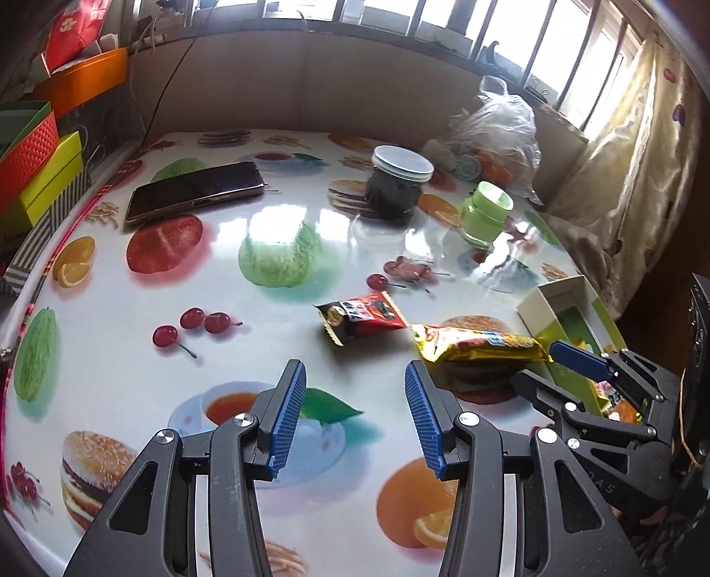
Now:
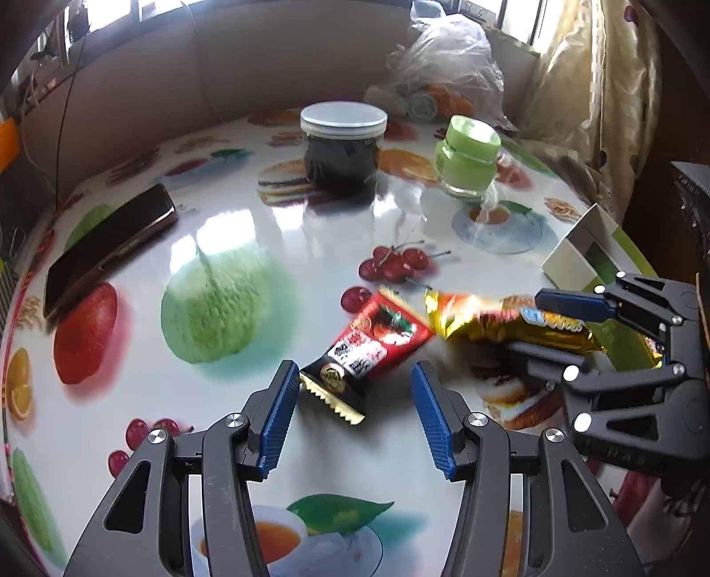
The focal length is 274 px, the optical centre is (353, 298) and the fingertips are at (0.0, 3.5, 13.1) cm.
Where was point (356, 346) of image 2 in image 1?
[357, 307]
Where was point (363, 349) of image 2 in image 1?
[360, 310]
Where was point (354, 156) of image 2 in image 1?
[402, 191]
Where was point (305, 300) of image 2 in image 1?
[344, 270]
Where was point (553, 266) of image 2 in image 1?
[525, 308]
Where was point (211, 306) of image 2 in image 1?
[279, 255]
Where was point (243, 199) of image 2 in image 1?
[315, 197]
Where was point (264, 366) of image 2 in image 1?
[305, 300]
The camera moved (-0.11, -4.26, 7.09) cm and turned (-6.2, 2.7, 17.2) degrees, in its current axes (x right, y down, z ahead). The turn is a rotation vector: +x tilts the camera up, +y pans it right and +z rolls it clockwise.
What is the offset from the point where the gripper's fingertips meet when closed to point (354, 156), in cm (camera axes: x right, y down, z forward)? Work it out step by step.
Match in image 1: (402, 191)
Lens distortion: too large to triangulate
Estimated depth ≈ 19.4 cm
Right of the camera ≈ 0.1 cm
Down from the camera ≈ -11.1 cm
Offset = (right, down, depth) - fingertips = (0.1, -11.1, 19.4) - (0.0, 3.5, 13.1) = (0.1, -14.6, 6.3) cm
Between the fingers? no
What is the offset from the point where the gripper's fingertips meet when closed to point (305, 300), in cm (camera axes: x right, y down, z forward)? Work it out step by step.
Match in image 1: (344, 270)
Lens distortion: small
Without the rotation = (344, 270) rotated by (6.2, -2.7, -17.2) degrees = (318, 246)
Shift in y = 246 - 300 = -54 px
Pixels from centre = 246 - 298 = -52 px
Depth = (focal length * move down - pixels from centre * move ahead) / shift = (274 * (-4.26) - (-52) * 7.09) / (-54) = (-1167.24 - (-368.68)) / (-54) = -798.56 / (-54) = 14.8 cm
Right of the camera = (x - centre x) * depth / focal length = (305 - 353) * 14.8 / 274 = -2.6 cm
Down from the camera = (y - centre y) * depth / focal length = (300 - 298) * 14.8 / 274 = 0.1 cm
Offset = (right, down, depth) - fingertips = (-2.6, 0.1, 14.8) - (0.0, 3.5, 13.1) = (-2.6, -3.4, 1.7) cm
Between the fingers? no
